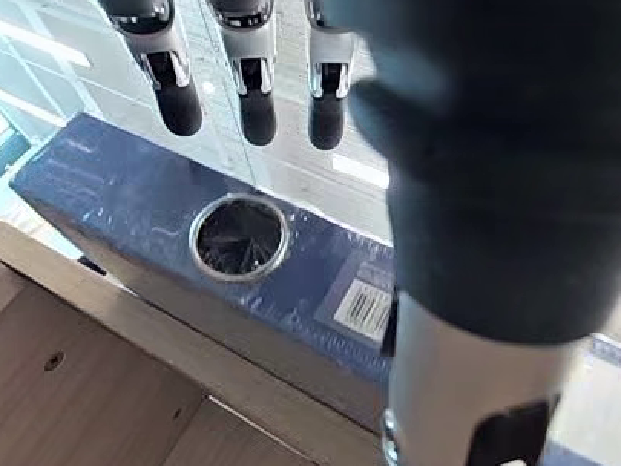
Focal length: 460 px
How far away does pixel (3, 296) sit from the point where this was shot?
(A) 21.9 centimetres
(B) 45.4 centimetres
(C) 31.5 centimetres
(A) 21.9 centimetres
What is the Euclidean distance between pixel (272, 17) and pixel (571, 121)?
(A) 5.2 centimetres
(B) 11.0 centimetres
(B) 11.0 centimetres
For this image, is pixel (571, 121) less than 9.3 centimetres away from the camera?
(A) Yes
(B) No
(A) Yes
